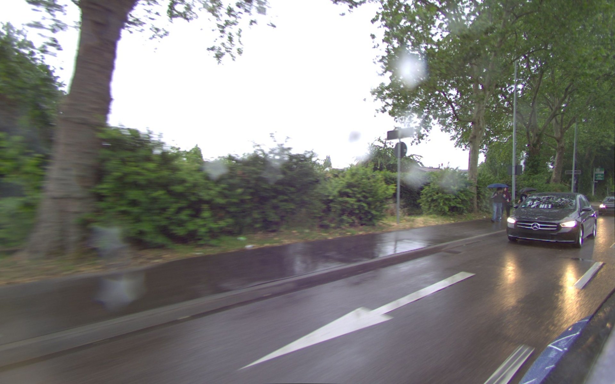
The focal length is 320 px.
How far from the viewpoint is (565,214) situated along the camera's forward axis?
348 inches

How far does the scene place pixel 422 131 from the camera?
21598 mm

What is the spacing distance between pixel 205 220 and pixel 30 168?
3117 mm

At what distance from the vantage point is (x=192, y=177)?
639cm

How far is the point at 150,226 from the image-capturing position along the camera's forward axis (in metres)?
5.85

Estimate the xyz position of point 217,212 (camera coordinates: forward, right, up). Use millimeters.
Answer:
(6975, -1886, -505)

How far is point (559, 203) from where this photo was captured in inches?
451

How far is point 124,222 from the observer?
5.58 metres

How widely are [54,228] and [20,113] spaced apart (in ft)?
18.6

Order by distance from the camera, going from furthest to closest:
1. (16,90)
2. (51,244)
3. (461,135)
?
1. (461,135)
2. (16,90)
3. (51,244)

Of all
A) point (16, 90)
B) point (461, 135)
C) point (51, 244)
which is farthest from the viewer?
point (461, 135)

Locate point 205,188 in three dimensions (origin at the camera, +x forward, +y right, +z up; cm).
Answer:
(696, -215, 1)

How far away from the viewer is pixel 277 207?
27.6 ft

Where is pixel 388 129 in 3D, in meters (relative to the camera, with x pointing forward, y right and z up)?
(12.08, 3.21, 2.15)

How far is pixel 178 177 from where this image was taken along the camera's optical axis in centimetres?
595

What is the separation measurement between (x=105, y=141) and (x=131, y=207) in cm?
130

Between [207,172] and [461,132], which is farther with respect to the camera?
[461,132]

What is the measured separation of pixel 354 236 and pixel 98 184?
21.0 feet

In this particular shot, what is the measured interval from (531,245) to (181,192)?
9.44 m

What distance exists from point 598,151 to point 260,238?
63.1 meters

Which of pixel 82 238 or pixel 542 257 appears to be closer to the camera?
pixel 82 238

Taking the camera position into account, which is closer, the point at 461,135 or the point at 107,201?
the point at 107,201

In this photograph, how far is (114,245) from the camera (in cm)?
551
